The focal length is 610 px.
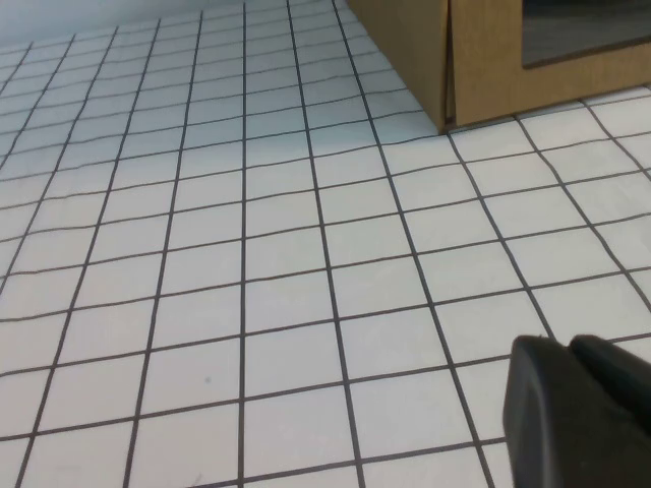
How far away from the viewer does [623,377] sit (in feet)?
0.319

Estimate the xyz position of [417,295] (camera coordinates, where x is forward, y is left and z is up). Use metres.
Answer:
(0.317, -0.050, -0.022)

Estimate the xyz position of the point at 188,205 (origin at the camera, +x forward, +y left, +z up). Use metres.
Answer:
(0.404, 0.086, 0.031)

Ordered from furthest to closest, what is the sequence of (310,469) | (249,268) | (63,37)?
(63,37), (249,268), (310,469)

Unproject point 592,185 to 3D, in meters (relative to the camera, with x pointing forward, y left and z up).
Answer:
(0.366, -0.161, 0.039)

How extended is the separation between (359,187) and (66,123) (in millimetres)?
274

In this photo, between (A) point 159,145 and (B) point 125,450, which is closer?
(B) point 125,450

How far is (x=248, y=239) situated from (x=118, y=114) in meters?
0.223

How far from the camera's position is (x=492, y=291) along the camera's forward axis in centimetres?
31.2

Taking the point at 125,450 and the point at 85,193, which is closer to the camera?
the point at 125,450

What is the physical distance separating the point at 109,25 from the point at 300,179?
405 mm

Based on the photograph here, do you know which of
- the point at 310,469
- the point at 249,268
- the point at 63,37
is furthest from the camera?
the point at 63,37

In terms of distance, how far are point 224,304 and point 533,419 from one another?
0.815 feet

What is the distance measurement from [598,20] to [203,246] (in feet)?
0.990

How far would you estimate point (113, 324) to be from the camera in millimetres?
329

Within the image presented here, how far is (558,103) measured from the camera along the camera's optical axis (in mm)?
438

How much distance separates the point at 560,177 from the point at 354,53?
24.7 centimetres

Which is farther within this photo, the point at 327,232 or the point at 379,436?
the point at 327,232

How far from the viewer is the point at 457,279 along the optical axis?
1.056 feet

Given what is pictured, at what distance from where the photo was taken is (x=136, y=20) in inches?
27.03

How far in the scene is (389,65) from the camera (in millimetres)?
520

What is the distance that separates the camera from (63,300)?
349mm

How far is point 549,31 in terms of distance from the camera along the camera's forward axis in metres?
0.411
